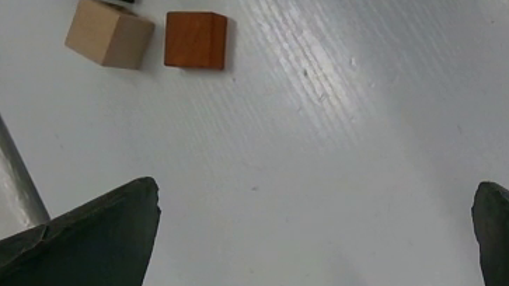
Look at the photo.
In a mirror-image copy of this picture, where would the reddish cube near [197, 39] be relative to the tan cube near [108, 32]: left or right?
=> left
To make the tan cube near [108, 32] bump the reddish cube near [197, 39] by a sideways shove, should the shove go leftward or rightward, as the camera sees it?
=> rightward
